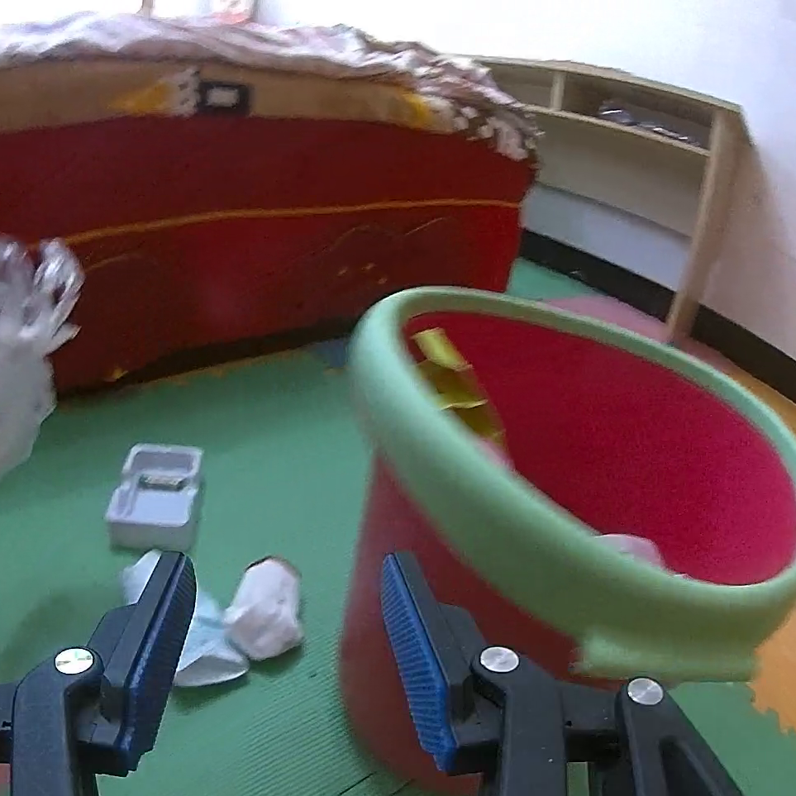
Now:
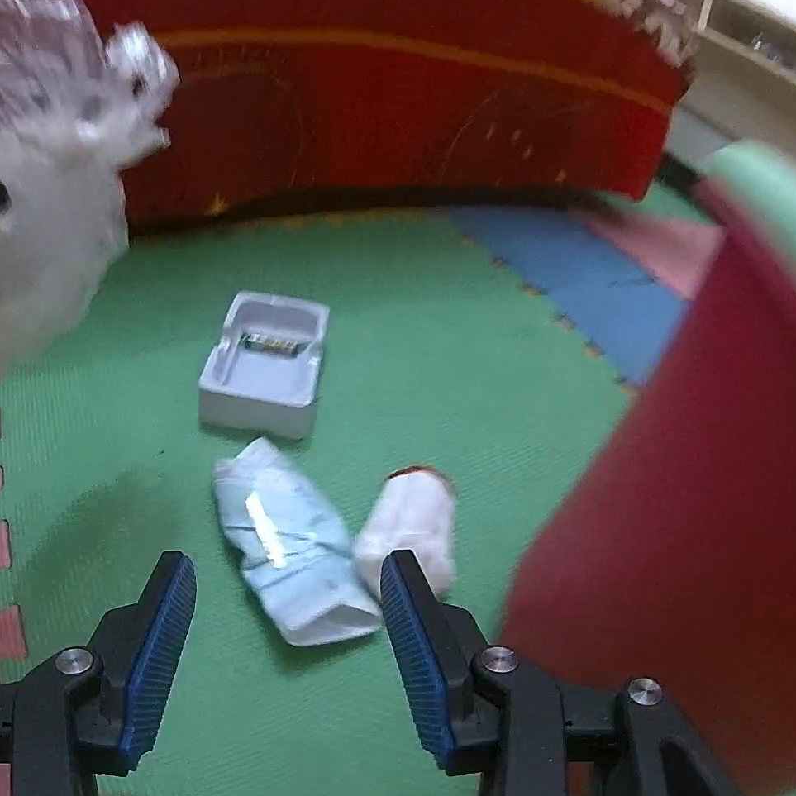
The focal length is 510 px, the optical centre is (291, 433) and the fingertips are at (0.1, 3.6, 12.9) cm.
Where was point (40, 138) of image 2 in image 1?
out of view
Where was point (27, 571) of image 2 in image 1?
out of view
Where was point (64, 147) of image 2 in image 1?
[11, 343]
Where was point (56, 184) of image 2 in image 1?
[8, 367]
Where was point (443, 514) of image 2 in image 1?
[288, 589]
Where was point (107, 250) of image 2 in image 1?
[42, 409]
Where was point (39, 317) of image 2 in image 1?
[2, 454]
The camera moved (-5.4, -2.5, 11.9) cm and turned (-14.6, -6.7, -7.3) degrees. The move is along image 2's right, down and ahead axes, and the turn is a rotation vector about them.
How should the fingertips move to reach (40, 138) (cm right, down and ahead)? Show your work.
In image 1: out of view, so can't triangulate
Estimated depth ≈ 15.3 cm
Right of the camera ≈ -9.6 cm
Down from the camera ≈ -11.2 cm
From the fingertips = (right, down, depth) - fingertips = (-9.6, -11.2, 15.3) - (0.1, 3.6, 12.9) = (-9.7, -14.8, 2.4) cm
Between the fingers? no
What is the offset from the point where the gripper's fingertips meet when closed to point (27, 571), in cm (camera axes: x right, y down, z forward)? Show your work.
In image 1: out of view, so can't triangulate
Estimated depth ≈ 26.1 cm
Right of the camera ≈ -15.4 cm
Down from the camera ≈ 8.1 cm
From the fingertips = (right, down, depth) - fingertips = (-15.4, 8.1, 26.1) - (0.1, 3.6, 12.9) = (-15.5, 4.5, 13.2) cm
Between the fingers? no
